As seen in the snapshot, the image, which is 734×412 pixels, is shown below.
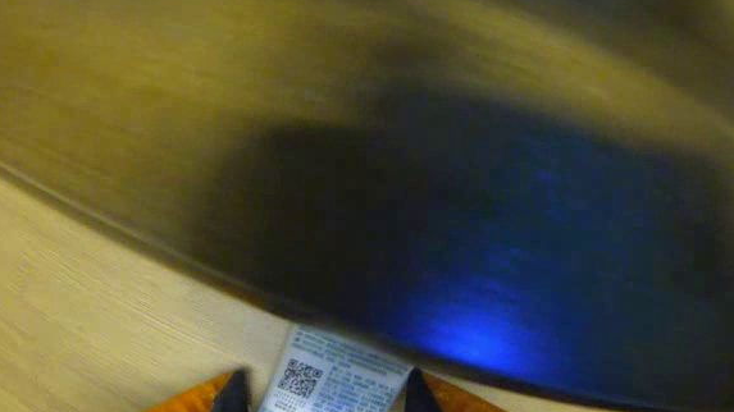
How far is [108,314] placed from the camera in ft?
0.445

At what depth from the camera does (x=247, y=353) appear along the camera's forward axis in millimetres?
137

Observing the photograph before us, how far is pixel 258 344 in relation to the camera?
0.453 ft

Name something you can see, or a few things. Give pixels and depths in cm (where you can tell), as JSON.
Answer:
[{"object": "dark wooden countertop", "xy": [274, 21]}, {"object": "drawer", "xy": [18, 315], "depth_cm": 13.1}]

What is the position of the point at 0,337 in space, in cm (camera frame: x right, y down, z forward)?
(-16.6, 6.8, 12.7)

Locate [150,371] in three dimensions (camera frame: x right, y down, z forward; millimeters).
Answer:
(-81, 72, 132)

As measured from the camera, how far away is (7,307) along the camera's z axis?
132mm

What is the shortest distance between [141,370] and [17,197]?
107mm

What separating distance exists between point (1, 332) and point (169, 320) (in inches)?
3.73

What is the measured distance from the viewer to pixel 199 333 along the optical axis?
13.8cm

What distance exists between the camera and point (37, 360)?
0.416ft

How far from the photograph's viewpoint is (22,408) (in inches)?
4.68

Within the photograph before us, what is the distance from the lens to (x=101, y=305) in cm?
13.6
